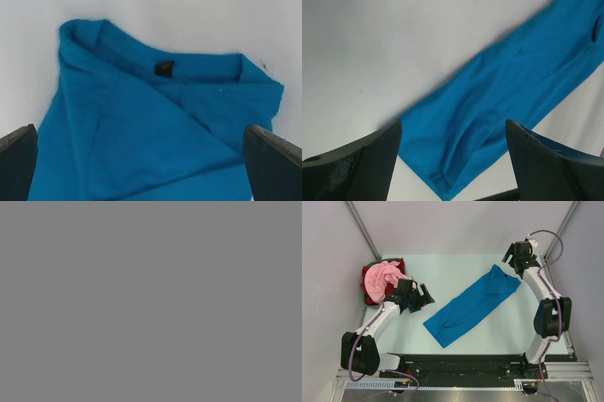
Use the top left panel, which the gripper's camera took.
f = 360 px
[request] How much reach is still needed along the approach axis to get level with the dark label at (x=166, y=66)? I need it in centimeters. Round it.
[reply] About 16 centimeters
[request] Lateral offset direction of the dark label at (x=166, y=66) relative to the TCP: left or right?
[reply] Right
